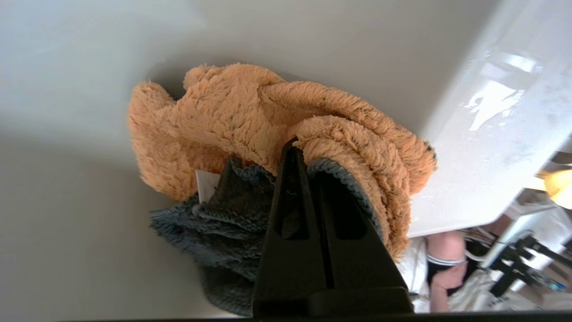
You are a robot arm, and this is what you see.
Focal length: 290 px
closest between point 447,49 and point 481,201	Point 447,49
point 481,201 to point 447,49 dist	22.8 cm
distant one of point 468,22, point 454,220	Point 454,220
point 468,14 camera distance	16.5 cm
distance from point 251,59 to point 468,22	13.1 cm
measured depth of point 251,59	14.4 cm
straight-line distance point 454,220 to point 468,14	23.6 cm
